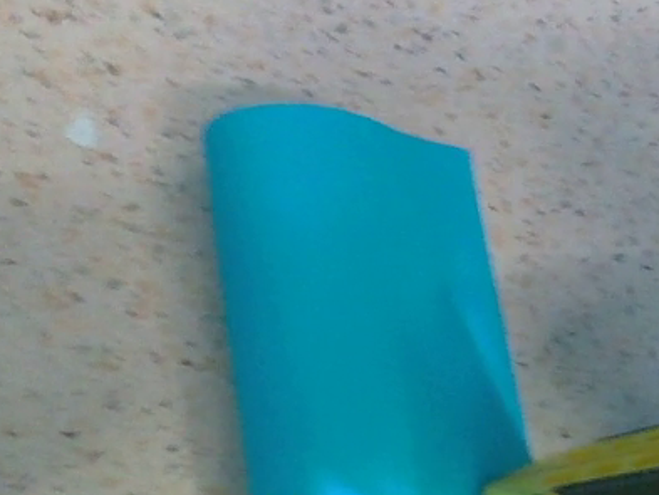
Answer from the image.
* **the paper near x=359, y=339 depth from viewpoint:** 6.9 inches
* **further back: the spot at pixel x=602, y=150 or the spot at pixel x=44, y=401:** The spot at pixel x=602, y=150
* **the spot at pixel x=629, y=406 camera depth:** 8.0 inches
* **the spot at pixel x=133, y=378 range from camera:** 6.5 inches
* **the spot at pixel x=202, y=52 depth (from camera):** 7.6 inches
